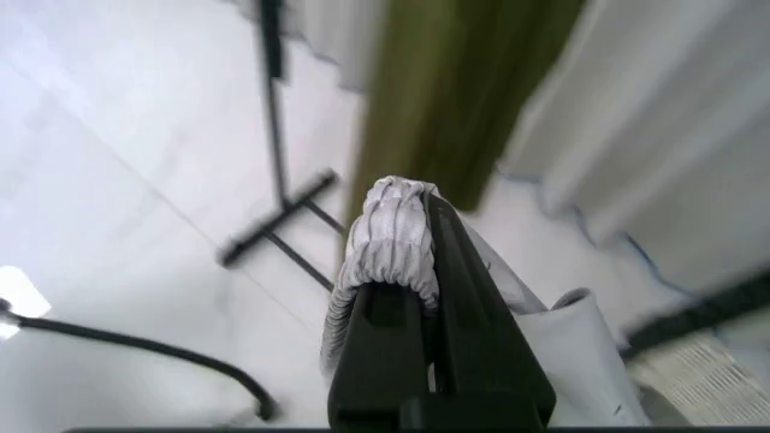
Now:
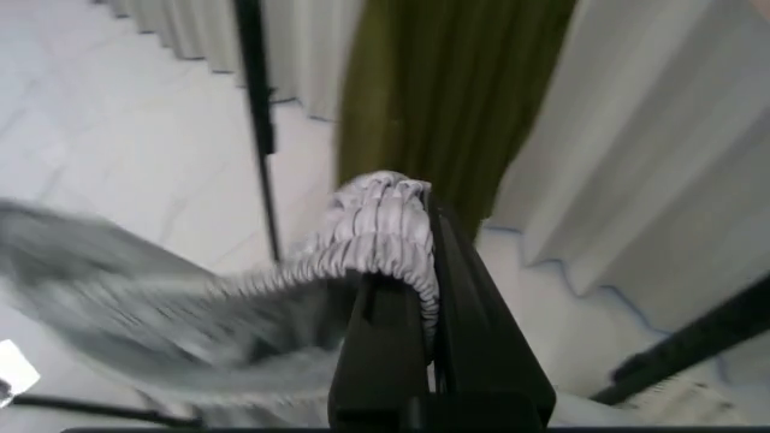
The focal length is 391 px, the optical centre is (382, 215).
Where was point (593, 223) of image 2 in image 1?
[619, 172]
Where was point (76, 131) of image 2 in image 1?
[73, 56]
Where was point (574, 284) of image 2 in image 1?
[592, 234]
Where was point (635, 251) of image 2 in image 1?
[661, 204]
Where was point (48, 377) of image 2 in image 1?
[56, 302]
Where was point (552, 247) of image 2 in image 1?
[570, 198]
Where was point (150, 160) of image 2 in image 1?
[153, 90]
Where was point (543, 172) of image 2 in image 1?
[570, 115]
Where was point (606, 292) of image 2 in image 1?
[624, 246]
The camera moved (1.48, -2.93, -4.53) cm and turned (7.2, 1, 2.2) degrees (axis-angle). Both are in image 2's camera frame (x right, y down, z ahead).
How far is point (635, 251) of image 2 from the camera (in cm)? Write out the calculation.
Match in image 1: (661, 204)
Lens distortion: small
Without the rotation = (661, 204) rotated by (-7.2, -1, -2.2) degrees = (652, 243)
Parallax in x = 652 - 635 = 17 px
Pixels from centre = 652 - 382 = 270 px
Depth = (focal length × move right - pixels from centre × move ahead) / parallax = (391 × 1.48 - 270 × (-4.53)) / 17 = (578.68 - (-1223.1)) / 17 = 1801.78 / 17 = 106.0 cm
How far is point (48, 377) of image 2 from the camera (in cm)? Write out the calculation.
Match in image 1: (56, 302)
Lens distortion: small
Without the rotation = (56, 302) rotated by (-7.2, -1, -2.2) degrees = (36, 371)
Parallax in x = 36 - 48 = -12 px
Pixels from centre = 36 - 382 = -346 px
Depth = (focal length × move right - pixels from centre × move ahead) / parallax = (391 × 1.48 - (-346) × (-4.53)) / (-12) = (578.68 - 1567.38) / (-12) = -988.7 / (-12) = 82.4 cm
